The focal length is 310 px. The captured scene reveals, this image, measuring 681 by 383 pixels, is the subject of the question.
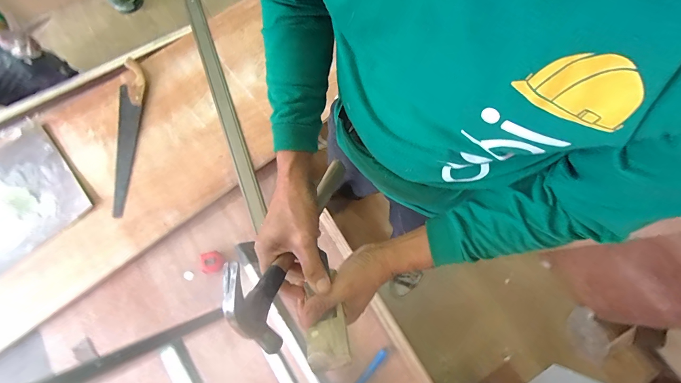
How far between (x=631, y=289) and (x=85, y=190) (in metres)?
1.850

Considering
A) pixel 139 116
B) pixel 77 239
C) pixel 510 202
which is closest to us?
pixel 510 202

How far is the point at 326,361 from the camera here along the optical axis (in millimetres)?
338

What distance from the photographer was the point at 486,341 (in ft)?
4.256

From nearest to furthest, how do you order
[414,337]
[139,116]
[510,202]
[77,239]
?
[510,202] → [77,239] → [139,116] → [414,337]

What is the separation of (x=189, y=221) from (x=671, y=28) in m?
1.120

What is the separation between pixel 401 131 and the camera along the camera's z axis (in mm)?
331

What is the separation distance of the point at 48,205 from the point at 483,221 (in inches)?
51.74

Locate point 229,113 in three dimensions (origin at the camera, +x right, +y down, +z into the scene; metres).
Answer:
(-0.389, -0.274, 1.086)

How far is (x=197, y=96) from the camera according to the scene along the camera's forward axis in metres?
1.106

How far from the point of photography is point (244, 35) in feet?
3.817

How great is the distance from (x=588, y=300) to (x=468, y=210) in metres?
1.271

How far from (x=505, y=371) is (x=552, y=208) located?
1.257 m

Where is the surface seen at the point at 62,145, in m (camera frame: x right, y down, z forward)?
(-0.958, -0.160, 1.065)

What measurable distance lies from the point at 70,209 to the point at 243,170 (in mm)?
561

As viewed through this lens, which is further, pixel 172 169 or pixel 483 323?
pixel 483 323

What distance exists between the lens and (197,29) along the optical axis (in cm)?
115.4

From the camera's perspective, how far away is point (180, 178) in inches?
40.08

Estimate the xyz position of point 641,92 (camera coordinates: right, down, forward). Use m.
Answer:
(0.162, -0.053, 0.166)

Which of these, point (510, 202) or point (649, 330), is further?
point (649, 330)

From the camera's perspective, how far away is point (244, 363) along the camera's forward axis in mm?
950

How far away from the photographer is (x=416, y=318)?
51.52 inches
